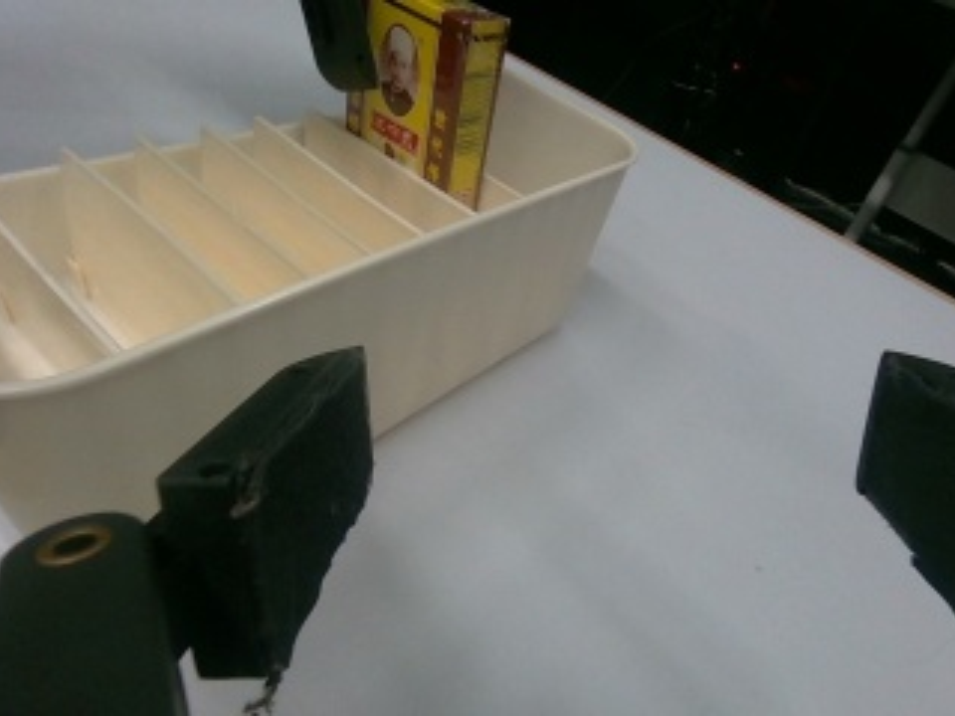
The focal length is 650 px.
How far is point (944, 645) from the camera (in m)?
0.23
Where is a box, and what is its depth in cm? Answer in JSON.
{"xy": [440, 37], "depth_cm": 23.2}
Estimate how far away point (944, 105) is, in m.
1.53
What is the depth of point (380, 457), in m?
0.24
